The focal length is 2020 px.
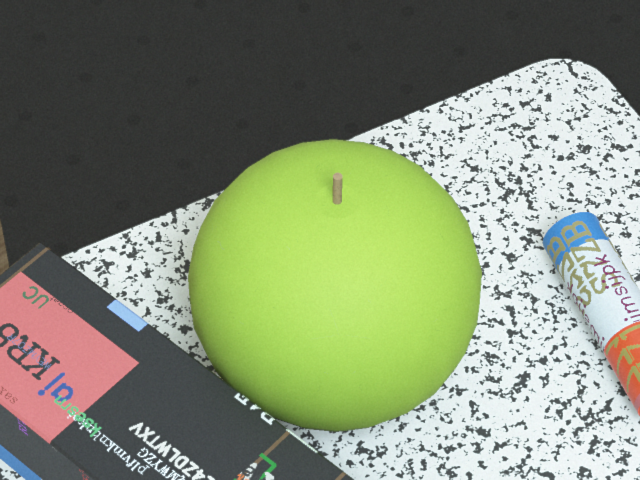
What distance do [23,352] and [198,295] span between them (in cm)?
5.0

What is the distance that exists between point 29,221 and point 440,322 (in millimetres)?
982

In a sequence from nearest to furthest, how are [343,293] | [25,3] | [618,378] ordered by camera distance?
[343,293]
[618,378]
[25,3]

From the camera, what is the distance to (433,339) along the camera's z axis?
533mm

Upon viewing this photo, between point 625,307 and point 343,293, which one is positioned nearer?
point 343,293

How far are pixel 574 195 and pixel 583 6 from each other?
3.336ft

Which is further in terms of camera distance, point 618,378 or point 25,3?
point 25,3

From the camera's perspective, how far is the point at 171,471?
0.53 meters

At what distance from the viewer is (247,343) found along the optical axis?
1.743ft

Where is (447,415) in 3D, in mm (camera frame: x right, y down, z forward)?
(37, 50, 580)

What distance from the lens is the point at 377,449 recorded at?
0.57 meters

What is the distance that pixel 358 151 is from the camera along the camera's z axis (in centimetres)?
54.8

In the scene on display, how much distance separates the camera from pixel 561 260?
1.963ft

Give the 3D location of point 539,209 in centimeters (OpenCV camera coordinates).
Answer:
(6.8, -0.9, 62.6)

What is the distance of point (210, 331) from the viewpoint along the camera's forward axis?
21.32 inches

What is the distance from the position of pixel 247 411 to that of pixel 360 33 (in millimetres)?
1087

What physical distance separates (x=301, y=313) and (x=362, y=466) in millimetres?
67

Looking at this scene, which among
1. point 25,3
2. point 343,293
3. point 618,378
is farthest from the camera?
point 25,3

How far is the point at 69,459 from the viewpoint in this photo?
0.53 meters

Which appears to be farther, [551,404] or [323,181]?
[551,404]

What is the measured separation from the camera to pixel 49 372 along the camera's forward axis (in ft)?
1.78

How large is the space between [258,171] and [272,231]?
25 millimetres

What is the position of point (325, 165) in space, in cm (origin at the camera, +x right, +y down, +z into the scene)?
(0.1, -2.0, 54.1)
